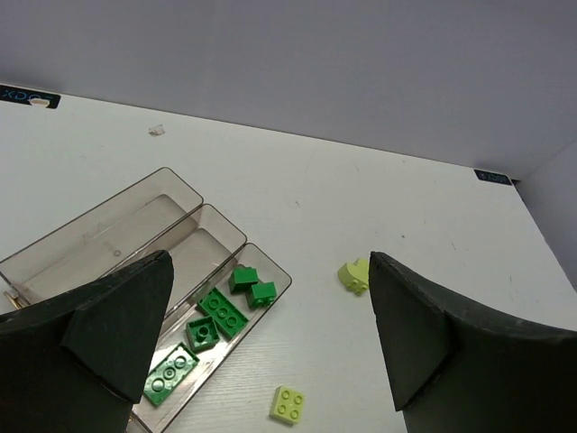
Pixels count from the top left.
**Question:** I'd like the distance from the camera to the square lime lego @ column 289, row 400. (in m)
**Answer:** 0.411

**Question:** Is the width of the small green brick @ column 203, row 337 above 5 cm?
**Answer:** no

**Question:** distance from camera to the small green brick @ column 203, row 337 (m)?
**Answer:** 0.414

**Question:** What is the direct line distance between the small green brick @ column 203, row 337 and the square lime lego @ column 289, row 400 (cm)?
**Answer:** 12.5

